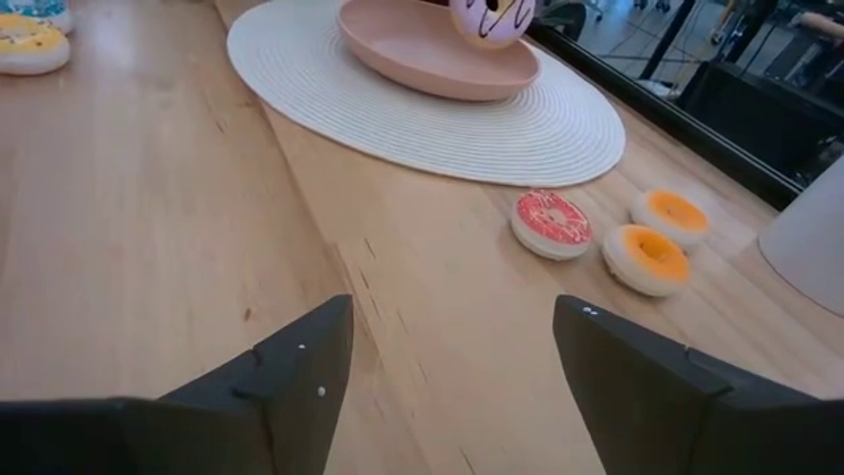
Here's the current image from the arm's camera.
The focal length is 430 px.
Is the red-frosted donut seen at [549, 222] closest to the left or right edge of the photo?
right
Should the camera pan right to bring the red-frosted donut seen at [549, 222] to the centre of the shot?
yes
